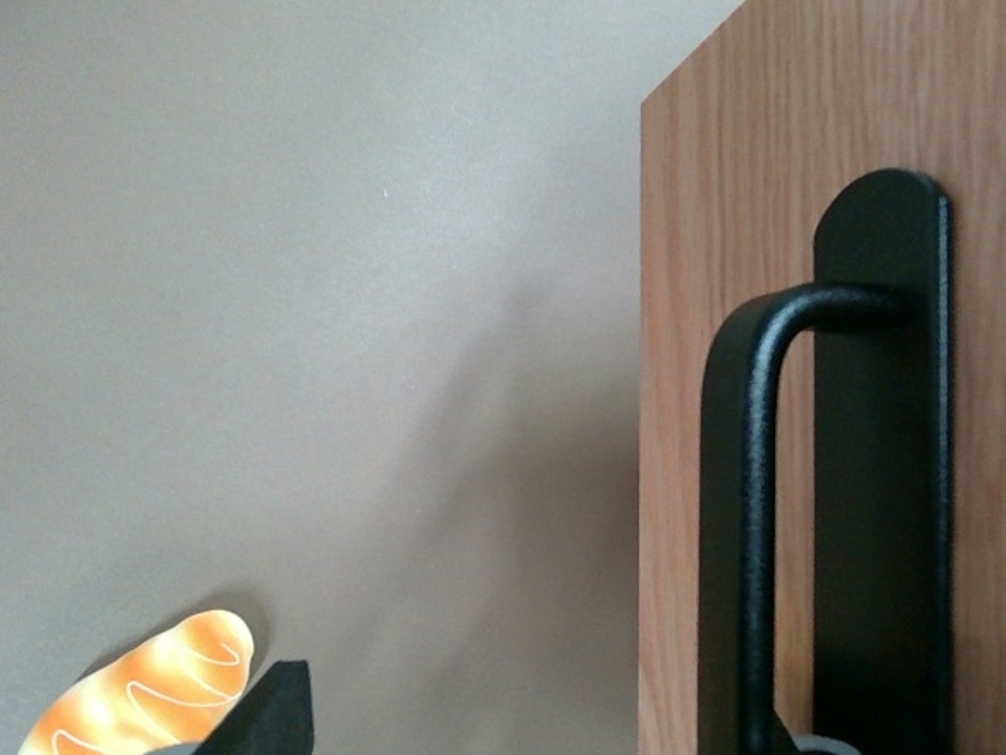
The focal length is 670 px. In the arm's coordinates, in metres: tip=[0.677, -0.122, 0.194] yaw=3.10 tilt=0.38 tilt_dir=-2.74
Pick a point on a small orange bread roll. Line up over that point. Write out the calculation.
Small orange bread roll: pixel (166, 693)
Going straight down, the gripper lands at: (402, 523)
Gap right in the picture ≈ -0.105 m
Gap up in the picture ≈ -0.064 m
Picture right, in the arm's axes = (cos(yaw), sin(yaw)) = (cos(3.10), sin(3.10)) = (-0.999, 0.042)
Picture up, in the arm's axes = (-sin(yaw), cos(yaw)) = (-0.042, -0.999)
Move = gap right × picture right + gap up × picture up = -0.105 × (-0.999, 0.042) + (-0.064) × (-0.042, -0.999) = (0.108, 0.060) m
Target = tip + move = (0.677, -0.122) + (0.108, 0.060) = (0.785, -0.062) m
Distance to move = √(0.108² + 0.060²) = 0.124 m
Already lined up (within 0.02 m)? 0.124 ≥ 0.02, so no
